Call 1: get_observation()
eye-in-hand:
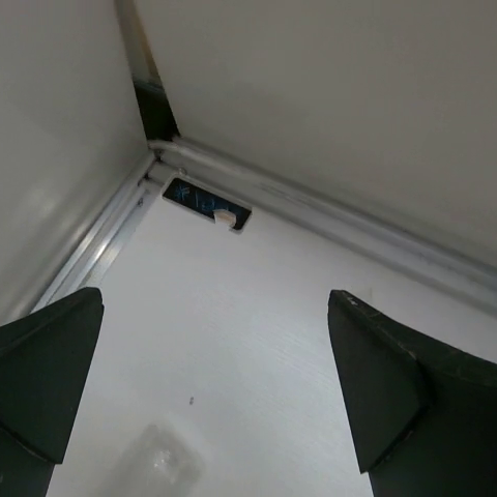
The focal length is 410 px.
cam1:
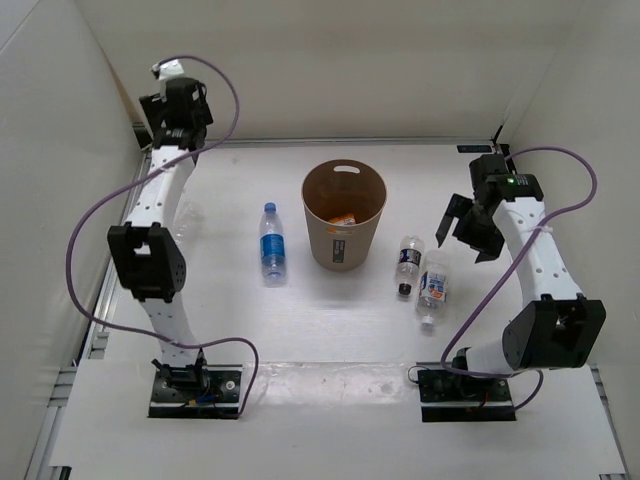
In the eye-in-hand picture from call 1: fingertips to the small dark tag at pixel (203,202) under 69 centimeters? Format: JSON {"value": true}
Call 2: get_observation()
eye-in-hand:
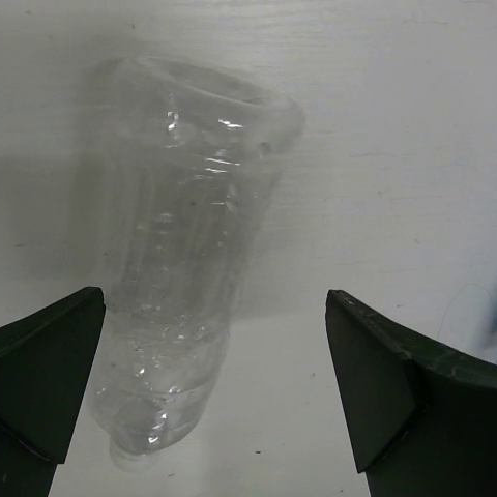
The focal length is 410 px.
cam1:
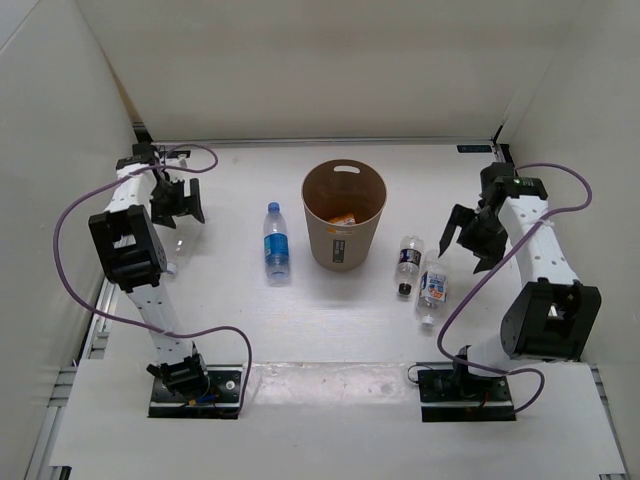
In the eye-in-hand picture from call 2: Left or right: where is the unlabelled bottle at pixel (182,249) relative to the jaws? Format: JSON {"value": "left"}
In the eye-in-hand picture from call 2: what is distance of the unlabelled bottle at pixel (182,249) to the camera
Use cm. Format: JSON {"value_cm": 20.0}
